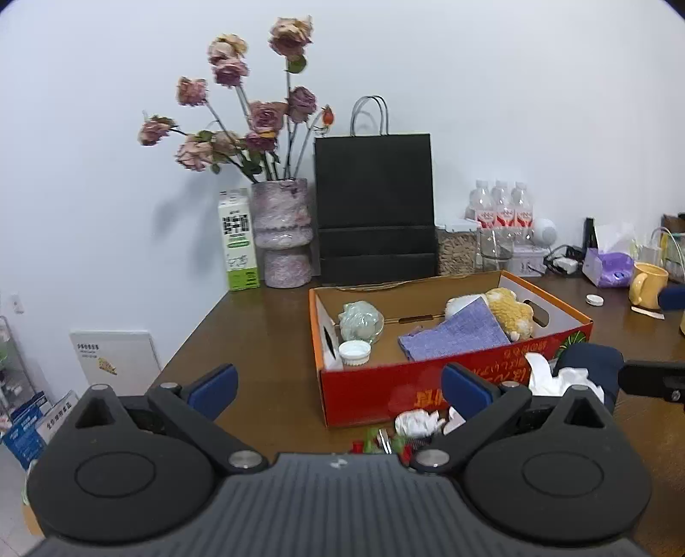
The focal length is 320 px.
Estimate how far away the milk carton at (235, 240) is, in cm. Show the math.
True size ≈ 7.2 cm
Edge pixels: (222, 242), (253, 238)
Size in pixels = √((253 − 222)² + (242 − 238)²) = 31 px
Depth = focal length × true size ÷ size in pixels = 320 × 7.2 ÷ 31 = 74.3 cm
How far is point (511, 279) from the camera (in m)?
0.48
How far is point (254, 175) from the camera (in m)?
0.68
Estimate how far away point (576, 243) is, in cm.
79.5
